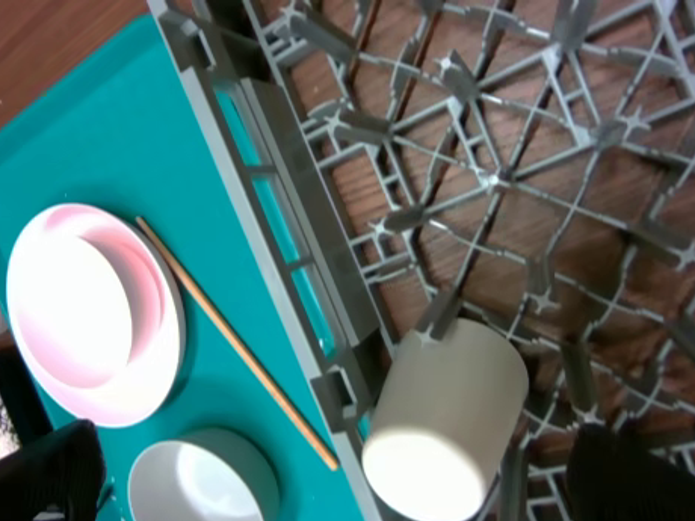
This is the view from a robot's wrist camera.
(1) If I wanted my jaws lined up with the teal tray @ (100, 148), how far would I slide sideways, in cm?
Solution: left by 18.6 centimetres
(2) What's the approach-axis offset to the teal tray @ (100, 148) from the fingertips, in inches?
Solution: 12.5 inches
